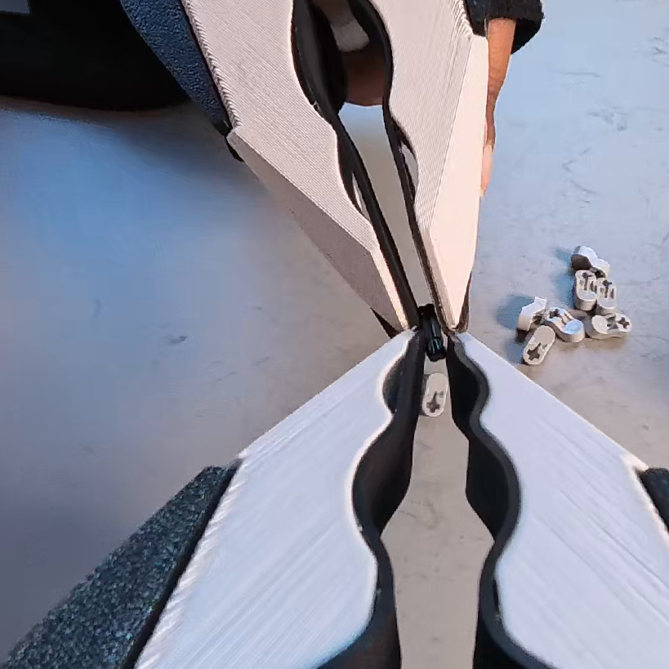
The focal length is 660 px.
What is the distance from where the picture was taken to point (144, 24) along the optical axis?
173 mm

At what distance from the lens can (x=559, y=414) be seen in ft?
0.337

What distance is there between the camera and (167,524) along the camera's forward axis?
0.292ft

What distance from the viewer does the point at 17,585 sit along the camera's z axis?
0.701ft

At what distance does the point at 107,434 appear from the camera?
0.236 meters

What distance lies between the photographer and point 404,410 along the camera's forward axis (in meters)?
0.114
